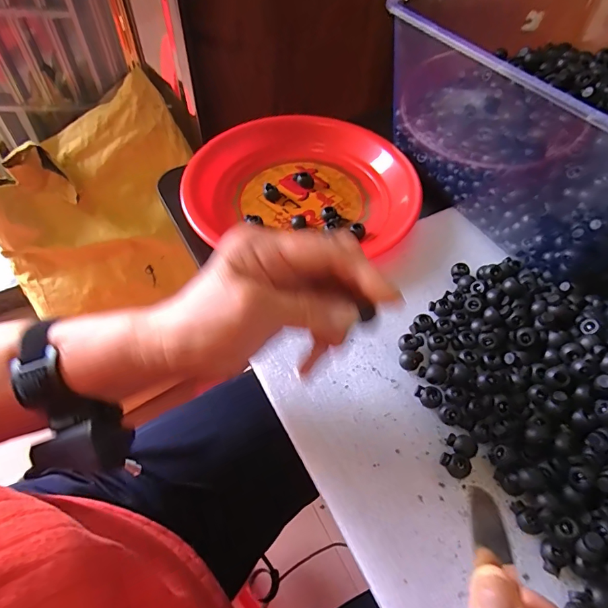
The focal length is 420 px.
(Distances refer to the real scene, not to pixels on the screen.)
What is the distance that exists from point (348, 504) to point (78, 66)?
100.1cm

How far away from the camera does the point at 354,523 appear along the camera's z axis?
10.35 inches

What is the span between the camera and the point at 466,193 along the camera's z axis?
411 millimetres

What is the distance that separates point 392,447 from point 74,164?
29.92 inches

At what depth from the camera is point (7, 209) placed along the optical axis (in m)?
0.730

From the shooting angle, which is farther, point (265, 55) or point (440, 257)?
point (265, 55)

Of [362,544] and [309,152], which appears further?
[309,152]

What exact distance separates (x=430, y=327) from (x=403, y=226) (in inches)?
4.17

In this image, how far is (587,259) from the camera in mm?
346

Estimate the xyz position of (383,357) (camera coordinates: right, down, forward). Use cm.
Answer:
(6.2, 4.2, 33.2)

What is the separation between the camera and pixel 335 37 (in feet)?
2.563

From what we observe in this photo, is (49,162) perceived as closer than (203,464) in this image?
No

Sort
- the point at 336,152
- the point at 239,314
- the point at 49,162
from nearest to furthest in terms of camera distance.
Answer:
the point at 239,314
the point at 336,152
the point at 49,162

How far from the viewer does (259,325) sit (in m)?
0.227

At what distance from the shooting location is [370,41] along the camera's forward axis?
78.8 centimetres

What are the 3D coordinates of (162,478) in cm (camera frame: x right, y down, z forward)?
(-13.8, 17.1, 41.0)

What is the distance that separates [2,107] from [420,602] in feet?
3.161

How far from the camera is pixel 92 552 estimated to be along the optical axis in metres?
0.215

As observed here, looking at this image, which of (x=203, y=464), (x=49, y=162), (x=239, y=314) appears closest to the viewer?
(x=239, y=314)

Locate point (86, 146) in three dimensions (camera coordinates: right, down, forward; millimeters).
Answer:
(-388, -280, 756)

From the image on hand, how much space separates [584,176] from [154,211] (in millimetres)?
675

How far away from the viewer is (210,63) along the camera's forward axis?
798 millimetres

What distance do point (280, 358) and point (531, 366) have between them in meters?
0.184
